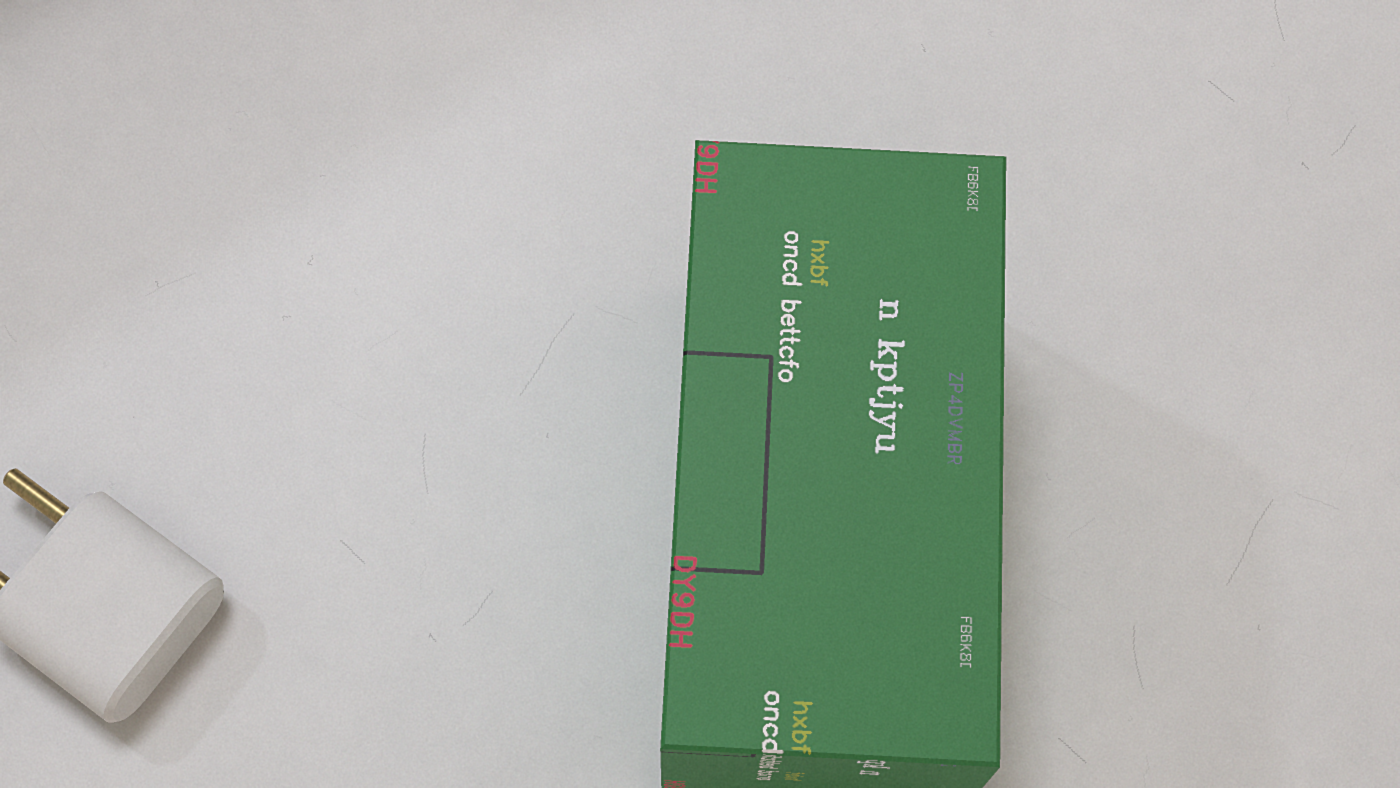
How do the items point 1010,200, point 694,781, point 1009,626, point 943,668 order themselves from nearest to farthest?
point 943,668 < point 694,781 < point 1009,626 < point 1010,200

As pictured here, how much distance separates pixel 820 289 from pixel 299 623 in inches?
5.53

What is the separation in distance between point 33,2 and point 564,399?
0.522 ft

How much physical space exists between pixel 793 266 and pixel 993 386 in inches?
1.73

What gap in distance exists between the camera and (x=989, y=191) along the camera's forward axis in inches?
17.15

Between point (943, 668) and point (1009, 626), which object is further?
point (1009, 626)

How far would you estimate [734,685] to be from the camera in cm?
40.5

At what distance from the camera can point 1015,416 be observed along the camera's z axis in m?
0.50

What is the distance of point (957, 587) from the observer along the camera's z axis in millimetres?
411

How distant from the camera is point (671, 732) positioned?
402mm

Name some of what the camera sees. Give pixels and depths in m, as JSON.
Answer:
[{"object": "charger", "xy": [103, 601], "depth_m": 0.468}]

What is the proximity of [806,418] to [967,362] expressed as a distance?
0.106 ft

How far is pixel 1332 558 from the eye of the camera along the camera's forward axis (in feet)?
1.62

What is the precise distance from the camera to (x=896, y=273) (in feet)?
1.41

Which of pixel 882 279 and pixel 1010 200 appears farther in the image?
pixel 1010 200

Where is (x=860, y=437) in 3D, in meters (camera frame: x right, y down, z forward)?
(0.030, 0.008, 0.420)

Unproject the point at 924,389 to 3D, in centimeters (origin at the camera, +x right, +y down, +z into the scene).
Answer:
(4.2, -0.1, 42.3)

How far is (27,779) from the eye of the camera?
475mm
